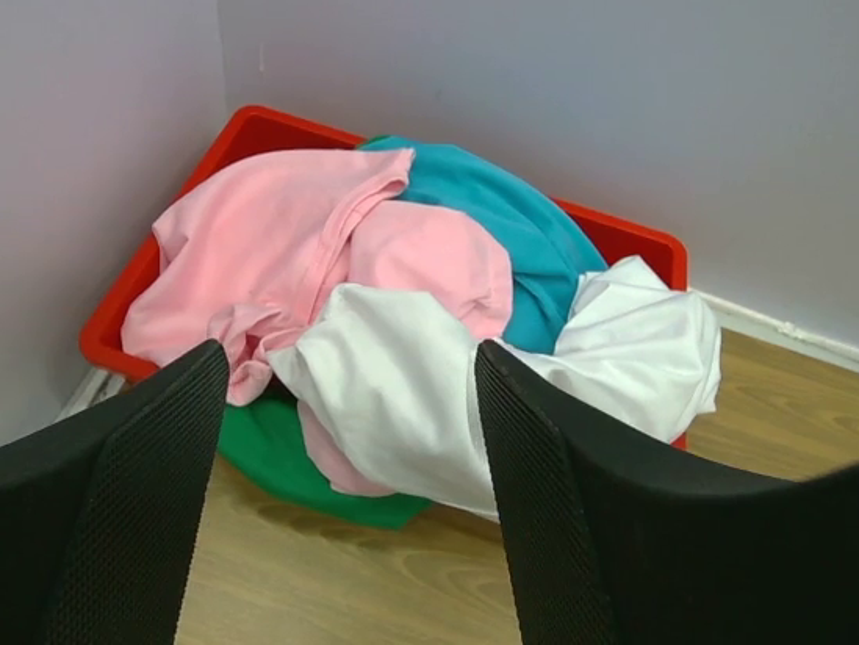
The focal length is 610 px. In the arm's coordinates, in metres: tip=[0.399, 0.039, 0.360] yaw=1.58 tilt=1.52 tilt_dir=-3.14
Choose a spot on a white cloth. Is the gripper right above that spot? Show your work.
White cloth: at (380, 370)
Going straight down, the gripper lands at: (296, 600)
Offset right in the image ≈ 0.035 m
Offset up in the image ≈ 0.090 m
Image right, in the arm's axes = (cos(yaw), sin(yaw)) = (cos(1.58), sin(1.58)) = (-0.009, 1.000)
Image up, in the arm's axes = (-sin(yaw), cos(yaw)) = (-1.000, -0.009)
Move = offset right × image right + offset up × image up = 0.035 × (-0.009, 1.000) + 0.090 × (-1.000, -0.009) = (-0.090, 0.034) m
New position = tip + move = (0.399, 0.039) + (-0.090, 0.034) = (0.309, 0.073) m
Length of the move = √((-0.090)² + 0.034²) = 0.096 m
Lined up (within 0.02 m)? 0.096 ≥ 0.02, so no
